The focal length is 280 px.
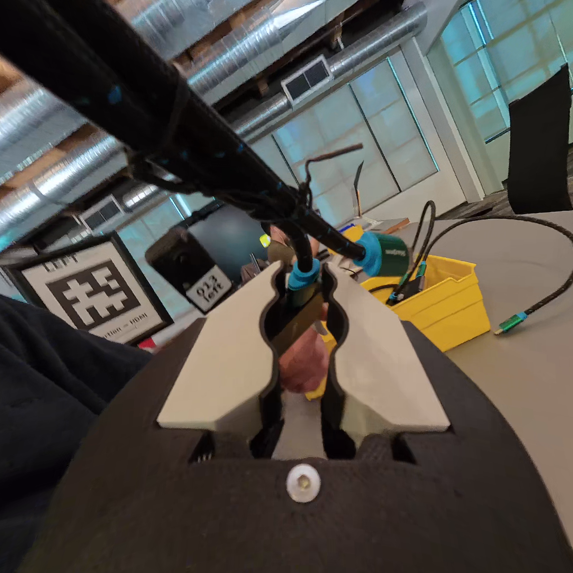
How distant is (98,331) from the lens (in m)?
0.76

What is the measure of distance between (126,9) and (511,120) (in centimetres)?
272.0

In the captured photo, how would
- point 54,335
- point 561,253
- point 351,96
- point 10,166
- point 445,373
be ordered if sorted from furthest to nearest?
point 351,96 → point 10,166 → point 561,253 → point 54,335 → point 445,373

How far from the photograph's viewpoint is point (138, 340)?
31.47 inches

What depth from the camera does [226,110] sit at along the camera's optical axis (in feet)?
14.60

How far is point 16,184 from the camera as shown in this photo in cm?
360.8

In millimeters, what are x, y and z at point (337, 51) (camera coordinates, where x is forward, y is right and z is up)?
(4275, 784, 3556)

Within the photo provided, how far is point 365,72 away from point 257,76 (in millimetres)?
2094

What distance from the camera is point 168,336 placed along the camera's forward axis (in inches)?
153.22

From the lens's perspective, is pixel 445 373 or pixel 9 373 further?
pixel 9 373

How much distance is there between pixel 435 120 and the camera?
456.8 cm

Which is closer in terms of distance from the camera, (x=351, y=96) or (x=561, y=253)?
(x=561, y=253)

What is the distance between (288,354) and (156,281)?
517.5 cm

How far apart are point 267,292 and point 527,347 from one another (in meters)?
0.37

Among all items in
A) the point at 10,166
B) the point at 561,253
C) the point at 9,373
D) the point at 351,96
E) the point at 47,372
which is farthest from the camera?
the point at 351,96

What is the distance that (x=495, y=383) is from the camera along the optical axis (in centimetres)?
29.6

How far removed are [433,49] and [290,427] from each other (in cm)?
587.5

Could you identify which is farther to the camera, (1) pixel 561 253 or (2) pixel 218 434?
(1) pixel 561 253

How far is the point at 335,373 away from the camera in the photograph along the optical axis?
2.92 inches

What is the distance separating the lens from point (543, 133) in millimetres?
910

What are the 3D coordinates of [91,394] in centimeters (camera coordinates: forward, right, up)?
(34.2, -22.9, -12.9)

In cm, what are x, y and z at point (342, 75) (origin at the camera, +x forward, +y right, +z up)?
(410.0, 83.5, 306.8)

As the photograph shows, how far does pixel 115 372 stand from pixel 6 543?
198 millimetres
